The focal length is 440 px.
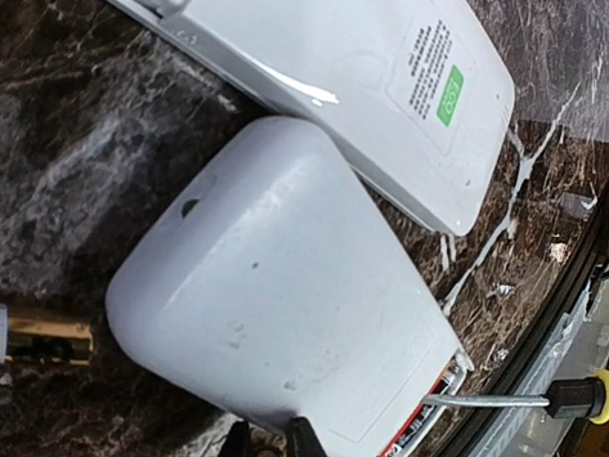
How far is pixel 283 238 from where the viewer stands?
76mm

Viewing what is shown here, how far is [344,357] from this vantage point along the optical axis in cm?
9.7

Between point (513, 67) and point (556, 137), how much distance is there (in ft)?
0.24

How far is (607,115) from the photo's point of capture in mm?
291

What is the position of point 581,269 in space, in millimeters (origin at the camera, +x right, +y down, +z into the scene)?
(231, 37, 320)

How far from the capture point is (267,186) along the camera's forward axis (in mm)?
72

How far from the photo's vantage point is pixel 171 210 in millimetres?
73

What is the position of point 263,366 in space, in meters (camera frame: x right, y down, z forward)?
(-0.008, 0.026, 0.082)

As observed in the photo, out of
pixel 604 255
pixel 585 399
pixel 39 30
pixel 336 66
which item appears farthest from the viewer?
pixel 604 255

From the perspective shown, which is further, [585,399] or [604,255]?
[604,255]

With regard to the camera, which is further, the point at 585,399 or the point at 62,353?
the point at 585,399

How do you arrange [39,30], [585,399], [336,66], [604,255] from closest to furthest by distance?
[39,30]
[336,66]
[585,399]
[604,255]

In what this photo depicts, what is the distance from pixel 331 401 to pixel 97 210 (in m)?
0.07

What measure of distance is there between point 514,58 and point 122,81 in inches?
6.09

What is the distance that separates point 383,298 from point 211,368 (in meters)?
0.04

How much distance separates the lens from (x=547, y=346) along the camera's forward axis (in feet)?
0.94

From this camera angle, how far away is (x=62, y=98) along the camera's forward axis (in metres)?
0.06

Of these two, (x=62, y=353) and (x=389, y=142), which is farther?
(x=389, y=142)

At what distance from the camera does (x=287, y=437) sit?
90 millimetres

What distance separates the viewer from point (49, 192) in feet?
0.21

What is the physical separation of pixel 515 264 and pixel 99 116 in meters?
0.20

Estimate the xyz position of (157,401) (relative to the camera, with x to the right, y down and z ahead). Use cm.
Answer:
(-3.2, 3.9, 9.0)
